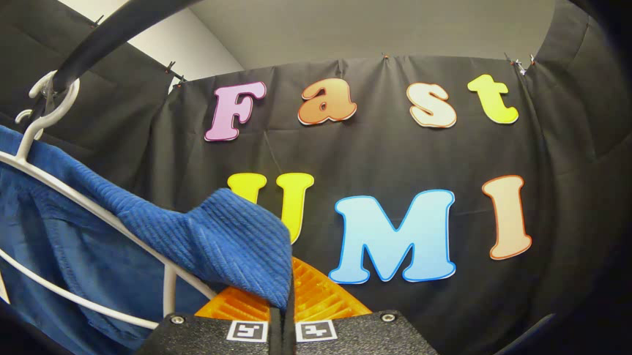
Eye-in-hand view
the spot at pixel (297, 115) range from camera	0.874m.
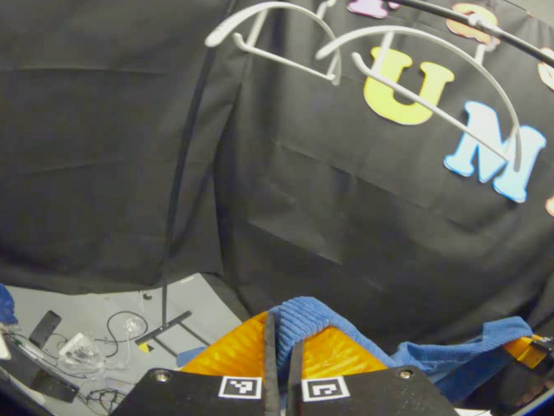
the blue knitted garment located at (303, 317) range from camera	0.125m.
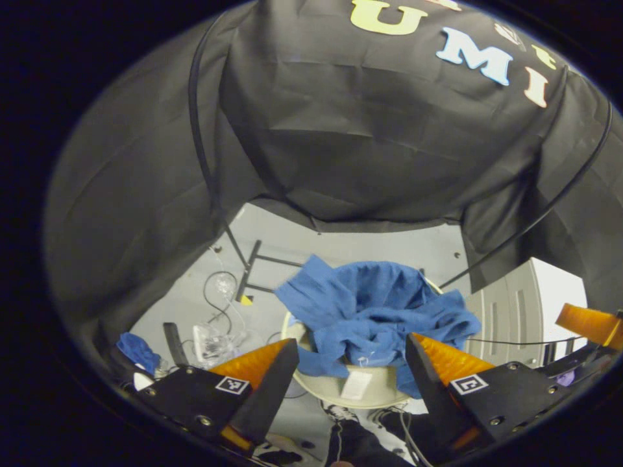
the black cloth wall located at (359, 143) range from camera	0.727m.
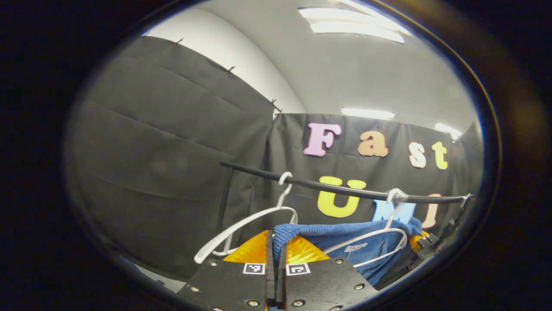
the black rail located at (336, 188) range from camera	0.265m.
